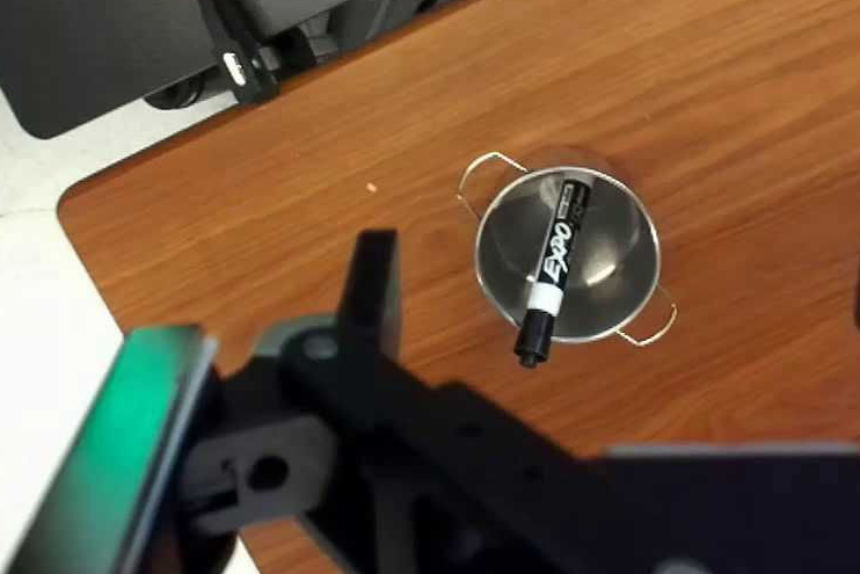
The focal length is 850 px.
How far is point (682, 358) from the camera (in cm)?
52.0
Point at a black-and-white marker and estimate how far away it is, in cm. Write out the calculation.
Pixel: (555, 261)
Edge pixels: (526, 367), (576, 179)
Span in the image = sqrt((576 - 526)**2 + (367 - 179)**2) = 195 px
True span ~ 10.8 cm
Depth = focal length * true span / span in the image = 850 * 10.8 / 195 = 47.1 cm
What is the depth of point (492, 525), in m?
0.08
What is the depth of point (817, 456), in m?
0.10
